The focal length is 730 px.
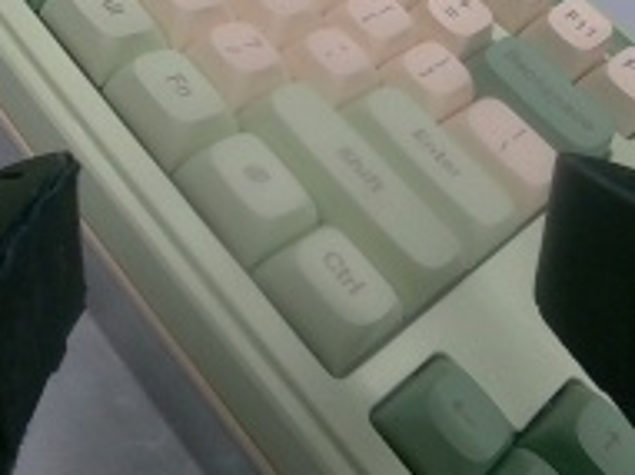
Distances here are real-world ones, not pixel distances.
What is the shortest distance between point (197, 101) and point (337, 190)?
0.102ft

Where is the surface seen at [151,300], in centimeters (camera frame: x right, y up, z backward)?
(-3.0, -1.1, -12.9)

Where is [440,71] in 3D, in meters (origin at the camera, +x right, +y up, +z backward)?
(0.027, 0.037, -0.162)

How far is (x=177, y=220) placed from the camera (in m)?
0.127

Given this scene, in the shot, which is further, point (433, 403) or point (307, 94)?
point (307, 94)

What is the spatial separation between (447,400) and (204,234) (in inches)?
1.92

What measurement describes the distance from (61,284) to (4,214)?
0.045 feet

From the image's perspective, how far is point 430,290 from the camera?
13.5 centimetres

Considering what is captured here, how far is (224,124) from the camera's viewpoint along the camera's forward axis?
0.444 ft

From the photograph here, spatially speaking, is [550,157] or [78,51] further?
[550,157]

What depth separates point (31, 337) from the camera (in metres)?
0.077

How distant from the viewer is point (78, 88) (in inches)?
5.29

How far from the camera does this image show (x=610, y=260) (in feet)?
0.293

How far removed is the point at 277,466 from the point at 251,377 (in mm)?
16

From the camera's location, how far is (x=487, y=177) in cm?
15.0

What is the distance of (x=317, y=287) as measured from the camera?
12.3 cm

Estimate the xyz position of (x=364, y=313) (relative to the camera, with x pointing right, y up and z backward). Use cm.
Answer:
(0.7, -1.3, -12.3)

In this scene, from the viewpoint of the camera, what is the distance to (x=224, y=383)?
0.406 ft

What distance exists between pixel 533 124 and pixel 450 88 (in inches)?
0.83

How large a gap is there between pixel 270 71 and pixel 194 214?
0.036 metres

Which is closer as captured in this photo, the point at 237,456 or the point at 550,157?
the point at 237,456
